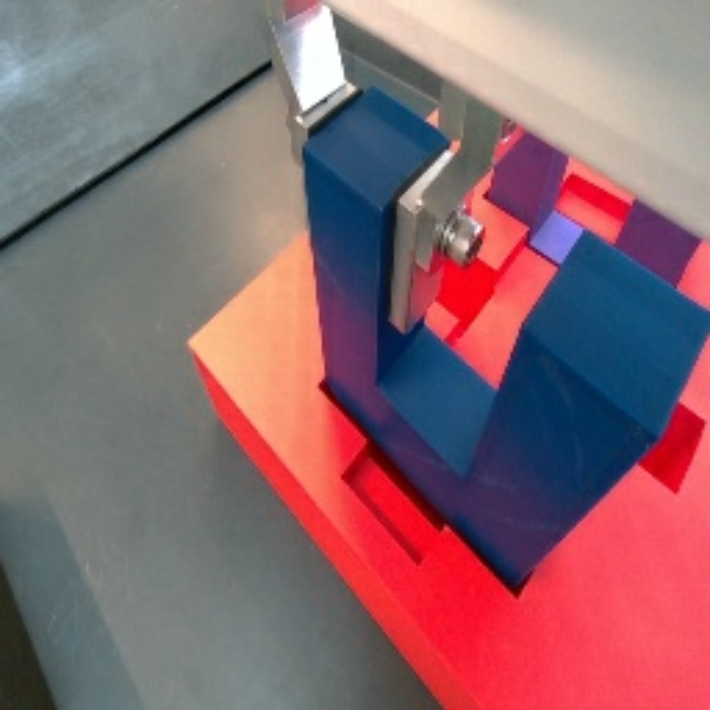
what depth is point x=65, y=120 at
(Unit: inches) 13.9 in
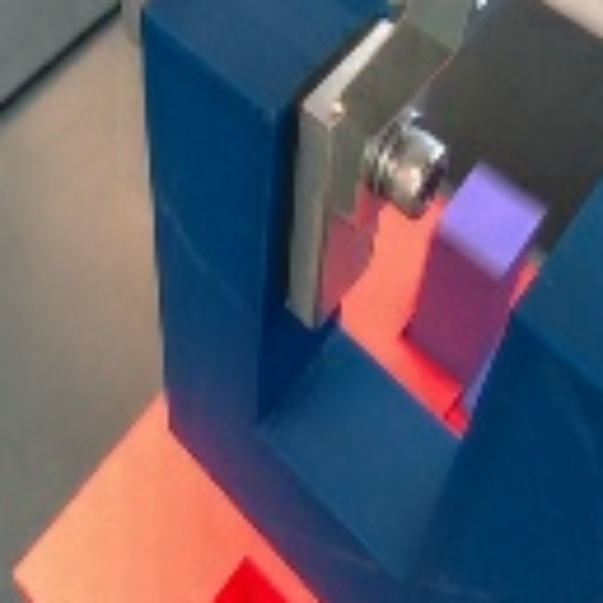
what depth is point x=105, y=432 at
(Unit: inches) 13.9 in
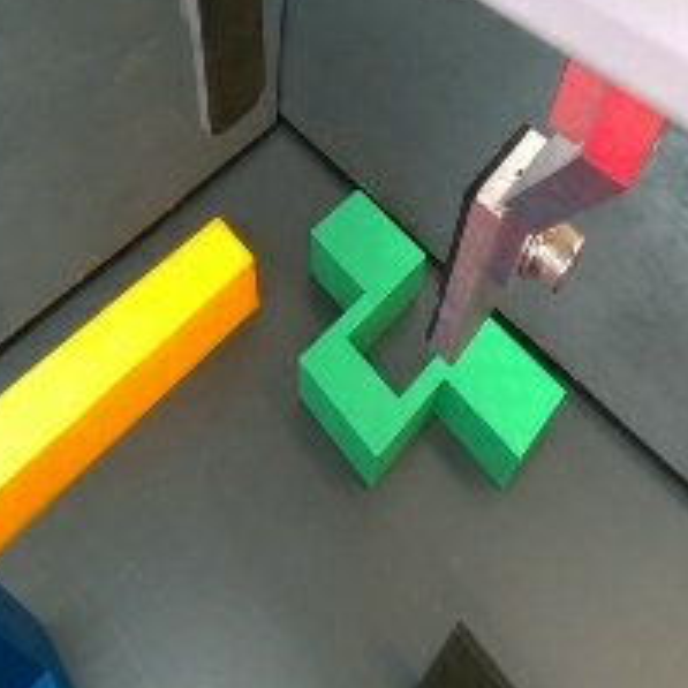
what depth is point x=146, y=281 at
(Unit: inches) 12.3 in
